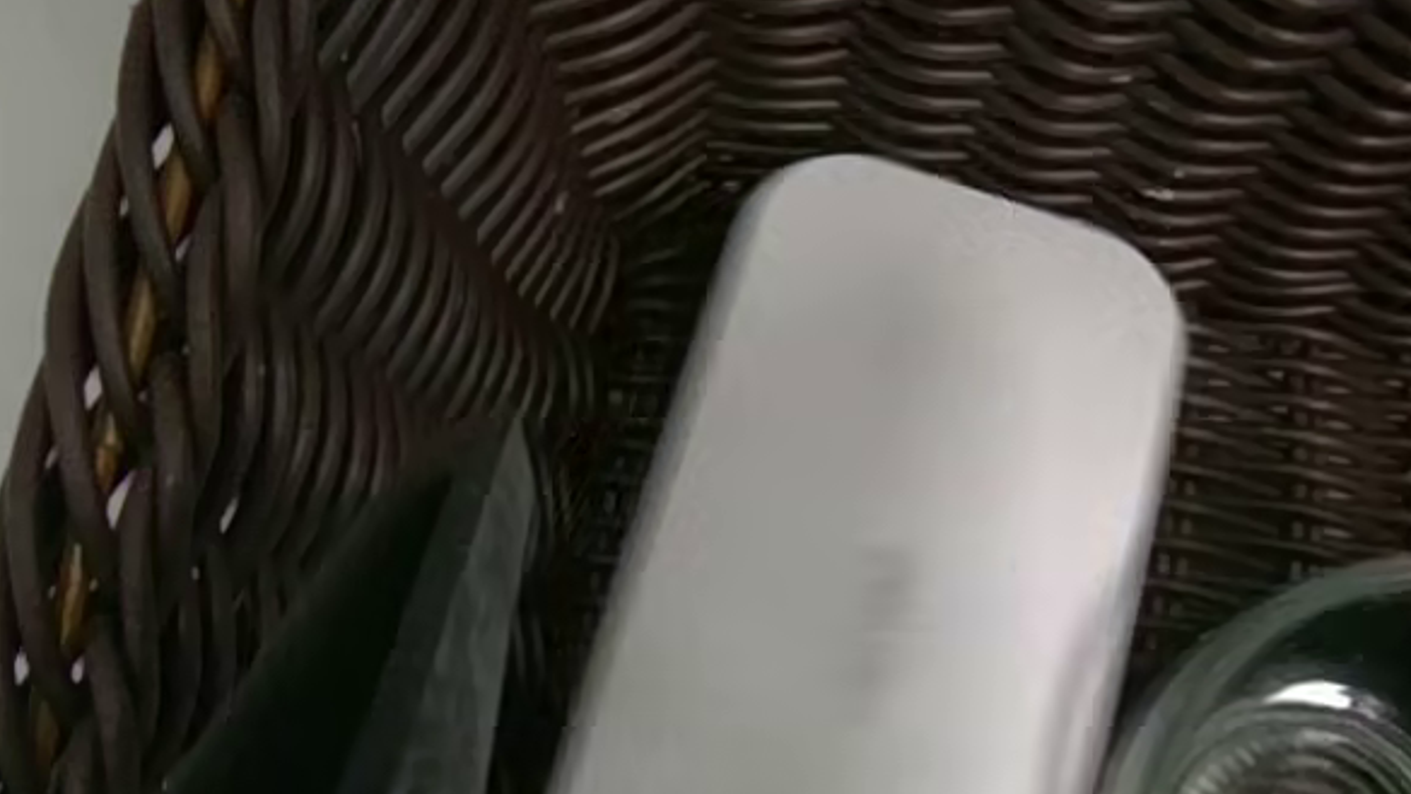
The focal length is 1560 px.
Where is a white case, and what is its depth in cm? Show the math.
Location: (864, 684)
Endpoints: (607, 615), (1100, 762)
Size in the image = √((1100 − 607)² + (762 − 615)²) = 514 px
Physical size ≈ 6.6 cm
Distance from the camera = focal length × physical size ÷ size in the image = 1560 × 6.6 ÷ 514 = 20.0 cm
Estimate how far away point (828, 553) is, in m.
0.202
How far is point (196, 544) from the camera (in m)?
0.139
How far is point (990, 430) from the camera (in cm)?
20.8
